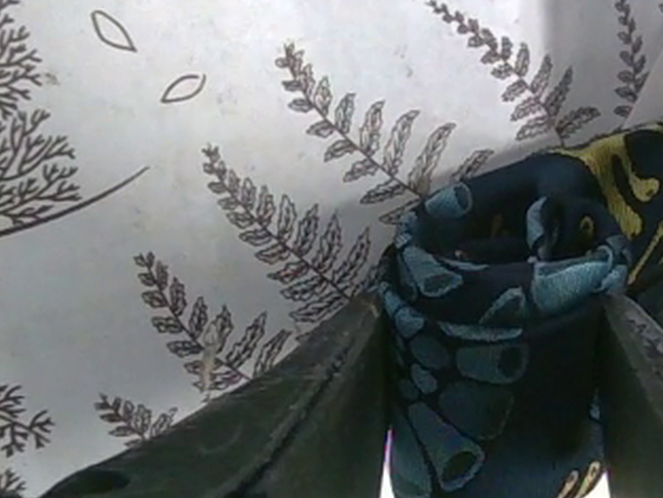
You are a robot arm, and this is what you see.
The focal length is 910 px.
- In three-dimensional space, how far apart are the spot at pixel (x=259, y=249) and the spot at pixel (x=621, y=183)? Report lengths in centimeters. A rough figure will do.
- ~7 centimeters
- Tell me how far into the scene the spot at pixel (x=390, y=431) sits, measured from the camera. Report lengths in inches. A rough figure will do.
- ~6 inches
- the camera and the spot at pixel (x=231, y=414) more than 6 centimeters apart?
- yes
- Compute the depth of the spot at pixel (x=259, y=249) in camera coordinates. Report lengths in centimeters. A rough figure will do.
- ~15 centimeters
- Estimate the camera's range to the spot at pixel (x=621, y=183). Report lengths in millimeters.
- ~165 millimeters
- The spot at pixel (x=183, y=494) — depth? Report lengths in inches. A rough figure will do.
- ~3 inches
